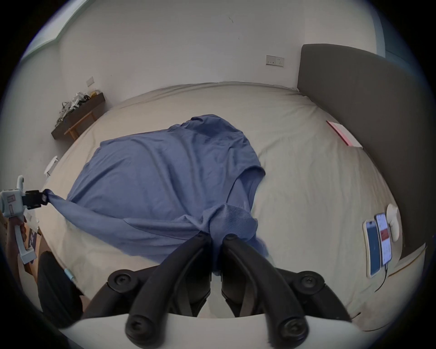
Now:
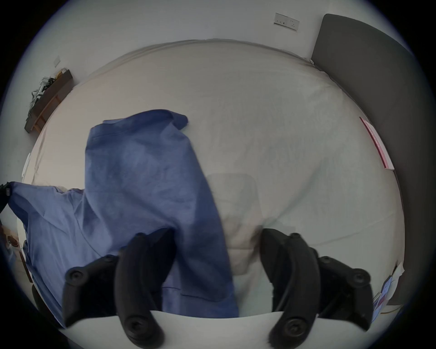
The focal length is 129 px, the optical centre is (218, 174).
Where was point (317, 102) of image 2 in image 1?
[286, 118]
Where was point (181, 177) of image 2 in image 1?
[227, 143]
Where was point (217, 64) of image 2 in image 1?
[232, 104]
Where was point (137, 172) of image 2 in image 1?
[209, 142]
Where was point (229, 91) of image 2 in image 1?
[240, 118]
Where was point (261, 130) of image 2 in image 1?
[254, 130]
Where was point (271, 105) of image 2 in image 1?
[259, 122]
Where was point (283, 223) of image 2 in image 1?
[263, 153]
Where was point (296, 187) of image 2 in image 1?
[268, 145]
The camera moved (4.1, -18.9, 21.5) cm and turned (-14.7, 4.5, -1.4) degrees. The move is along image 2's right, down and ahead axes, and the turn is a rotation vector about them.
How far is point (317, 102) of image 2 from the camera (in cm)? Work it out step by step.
Match in image 1: (286, 118)
Lens distortion: too large to triangulate
Depth ~ 21.4 cm
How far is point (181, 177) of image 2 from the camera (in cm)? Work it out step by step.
Match in image 1: (227, 143)
Lens distortion: small
Without the rotation = (227, 143) rotated by (14.7, -4.5, 1.4) degrees = (218, 105)
Shift in y = 105 - 177 = -72 px
Pixels from centre = 105 - 174 = -69 px
Depth = (focal length * move down - pixels from centre * move ahead) / shift = (129 * (-18.9) - (-69) * 21.5) / (-72) = (-2438.1 - (-1483.5)) / (-72) = -954.6 / (-72) = 13.3 cm
